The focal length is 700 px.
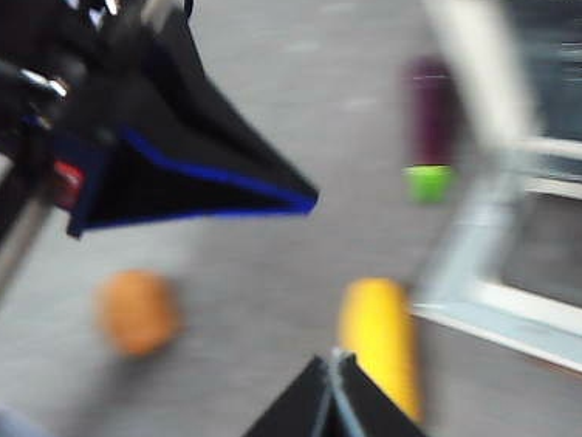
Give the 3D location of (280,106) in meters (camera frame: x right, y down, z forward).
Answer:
(-0.011, -0.124, 0.776)

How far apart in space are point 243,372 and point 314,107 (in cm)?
30.7

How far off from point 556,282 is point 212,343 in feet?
0.958

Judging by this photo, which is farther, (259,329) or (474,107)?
(474,107)

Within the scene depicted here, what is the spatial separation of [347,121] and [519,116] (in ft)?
0.778

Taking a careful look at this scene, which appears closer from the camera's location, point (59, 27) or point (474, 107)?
point (59, 27)

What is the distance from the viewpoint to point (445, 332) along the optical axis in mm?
519

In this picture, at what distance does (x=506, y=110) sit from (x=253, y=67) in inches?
16.05

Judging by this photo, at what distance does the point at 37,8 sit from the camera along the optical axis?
9.61 inches

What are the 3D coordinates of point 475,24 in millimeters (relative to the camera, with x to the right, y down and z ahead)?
(120, -126, 449)

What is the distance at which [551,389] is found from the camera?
1.502ft

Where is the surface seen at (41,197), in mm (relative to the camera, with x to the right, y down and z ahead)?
(-91, -7, 262)

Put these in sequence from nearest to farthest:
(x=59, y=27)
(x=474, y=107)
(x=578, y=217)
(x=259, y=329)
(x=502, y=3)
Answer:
(x=59, y=27) → (x=502, y=3) → (x=578, y=217) → (x=259, y=329) → (x=474, y=107)

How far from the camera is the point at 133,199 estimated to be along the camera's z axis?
26.5 centimetres

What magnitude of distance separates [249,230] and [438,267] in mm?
203

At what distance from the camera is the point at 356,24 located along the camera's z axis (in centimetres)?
80.7

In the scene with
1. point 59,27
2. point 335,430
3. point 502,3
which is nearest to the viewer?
point 335,430

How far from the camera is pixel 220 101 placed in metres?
0.275

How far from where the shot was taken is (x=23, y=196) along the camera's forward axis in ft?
0.861

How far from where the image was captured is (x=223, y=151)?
266 mm

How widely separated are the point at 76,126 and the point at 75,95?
0.45 inches

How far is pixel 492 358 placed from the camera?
490 mm

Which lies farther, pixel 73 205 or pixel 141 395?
pixel 141 395
